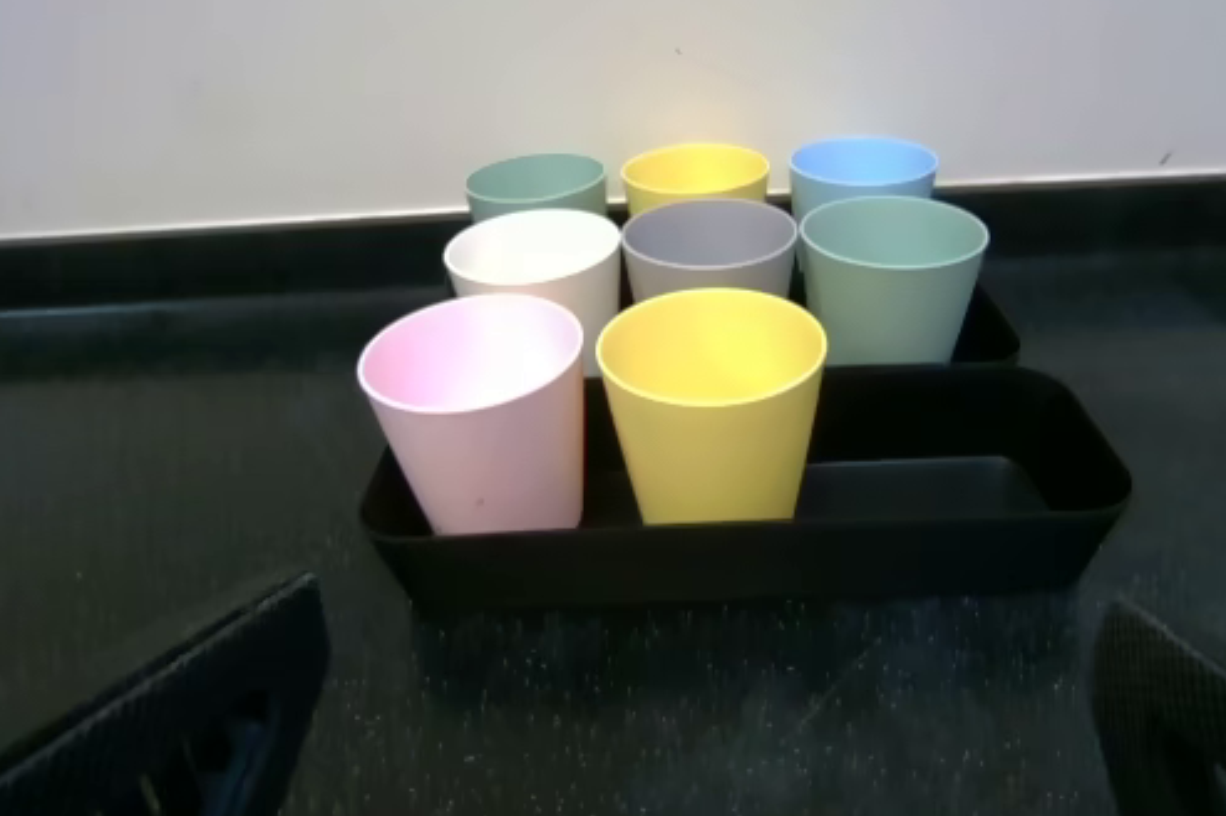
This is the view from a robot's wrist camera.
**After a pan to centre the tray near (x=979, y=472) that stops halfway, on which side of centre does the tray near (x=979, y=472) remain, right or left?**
Right

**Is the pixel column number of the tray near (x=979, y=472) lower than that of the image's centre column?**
No

